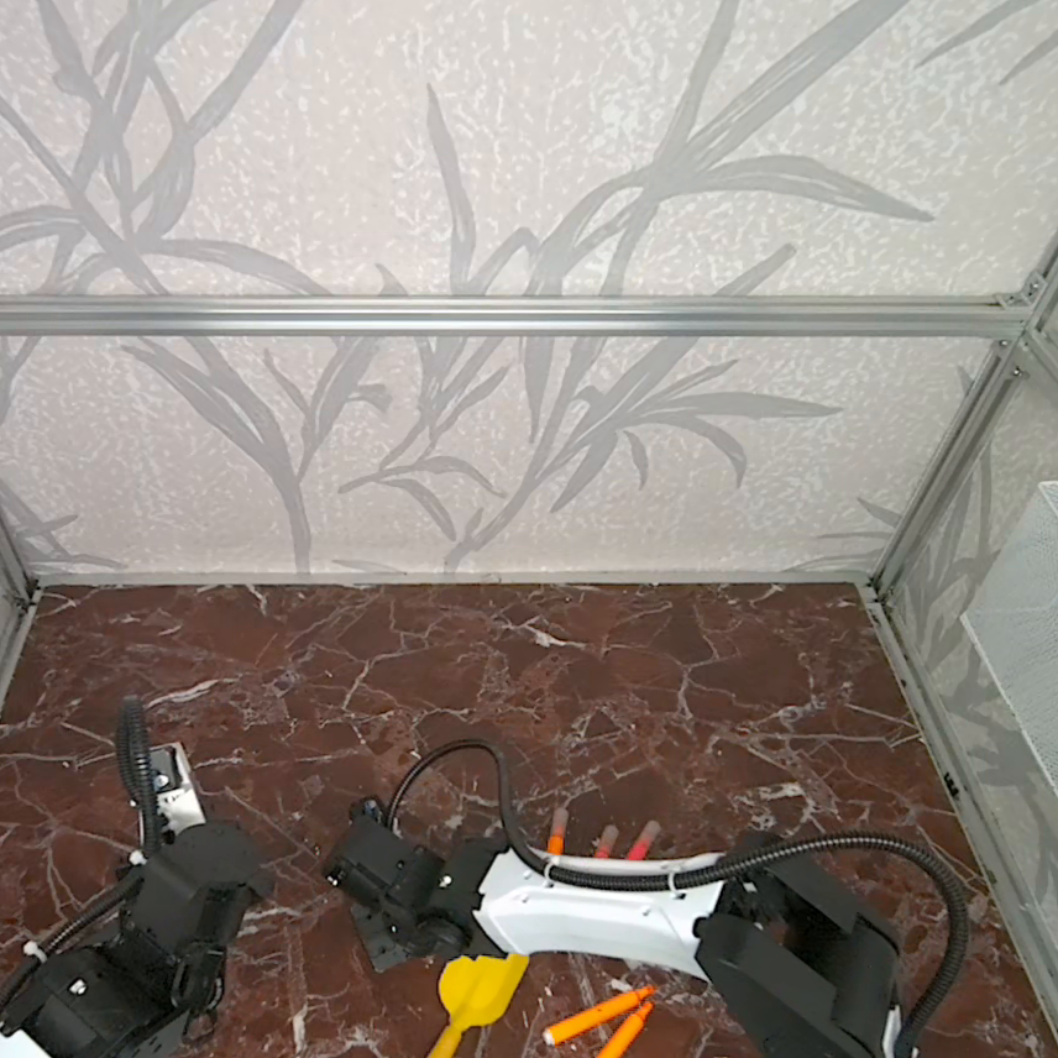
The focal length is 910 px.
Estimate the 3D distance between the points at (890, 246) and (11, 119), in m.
0.871
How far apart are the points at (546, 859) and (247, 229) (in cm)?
69.3
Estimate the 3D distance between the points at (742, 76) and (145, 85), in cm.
53.6
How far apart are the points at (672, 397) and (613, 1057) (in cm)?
72.6
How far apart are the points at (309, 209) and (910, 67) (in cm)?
56.3
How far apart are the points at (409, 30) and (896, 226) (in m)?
0.525
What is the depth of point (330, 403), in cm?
107.2
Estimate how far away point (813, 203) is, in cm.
90.6
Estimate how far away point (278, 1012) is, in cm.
87.5
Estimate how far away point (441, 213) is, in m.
0.910
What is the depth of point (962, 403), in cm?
107.1
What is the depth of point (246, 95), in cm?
82.6
